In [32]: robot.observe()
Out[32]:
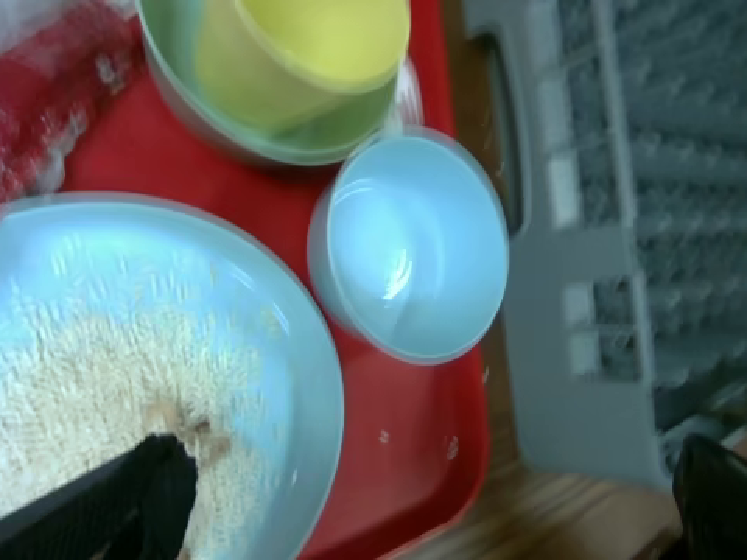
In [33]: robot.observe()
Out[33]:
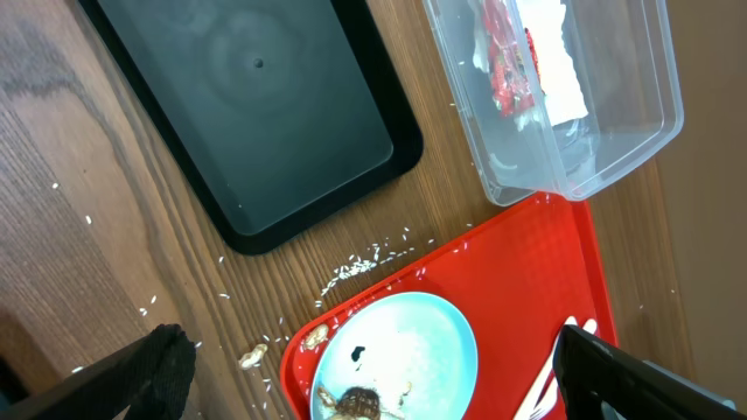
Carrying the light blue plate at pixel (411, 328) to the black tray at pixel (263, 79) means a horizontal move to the left in the frame.
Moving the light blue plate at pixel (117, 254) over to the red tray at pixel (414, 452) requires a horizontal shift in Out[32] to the right.
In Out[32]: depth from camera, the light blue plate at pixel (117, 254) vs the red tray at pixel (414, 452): closer
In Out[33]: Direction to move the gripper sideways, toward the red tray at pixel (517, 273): right.
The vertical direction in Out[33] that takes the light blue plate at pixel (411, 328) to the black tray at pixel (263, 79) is up.
